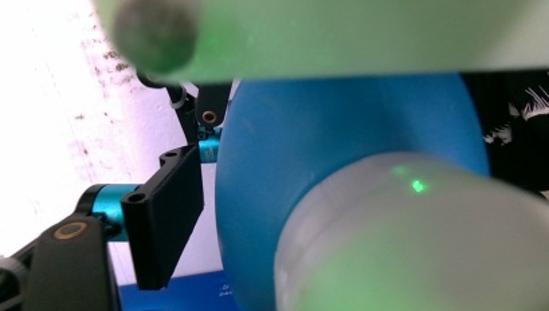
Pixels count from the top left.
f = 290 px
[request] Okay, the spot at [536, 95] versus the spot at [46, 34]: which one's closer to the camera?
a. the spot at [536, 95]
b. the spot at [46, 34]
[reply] b.
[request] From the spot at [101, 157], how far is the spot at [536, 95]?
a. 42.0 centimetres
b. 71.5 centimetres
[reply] a.
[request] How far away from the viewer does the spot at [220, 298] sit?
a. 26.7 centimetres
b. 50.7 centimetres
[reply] a.
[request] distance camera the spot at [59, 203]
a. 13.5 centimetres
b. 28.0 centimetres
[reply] b.
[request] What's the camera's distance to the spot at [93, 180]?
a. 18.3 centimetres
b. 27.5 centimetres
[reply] b.
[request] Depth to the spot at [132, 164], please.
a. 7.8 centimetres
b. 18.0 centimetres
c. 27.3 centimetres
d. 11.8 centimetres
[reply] c.
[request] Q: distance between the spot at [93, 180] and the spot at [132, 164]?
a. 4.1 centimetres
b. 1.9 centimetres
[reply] a.
